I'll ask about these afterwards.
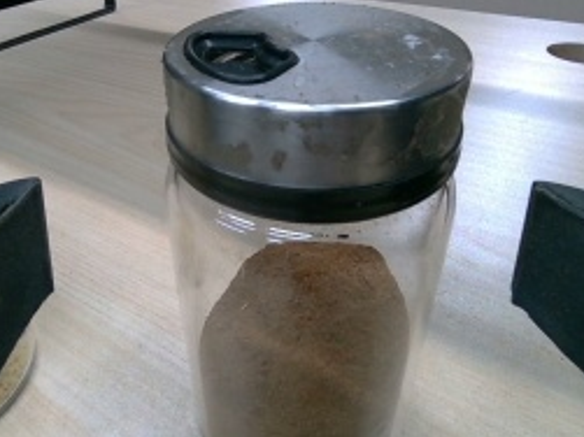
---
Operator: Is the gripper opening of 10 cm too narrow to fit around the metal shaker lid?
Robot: nope
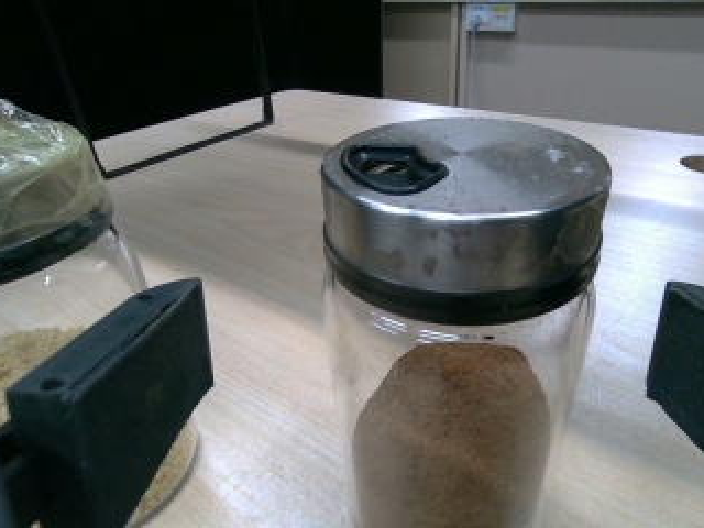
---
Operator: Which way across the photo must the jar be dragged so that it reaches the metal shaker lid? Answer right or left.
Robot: right
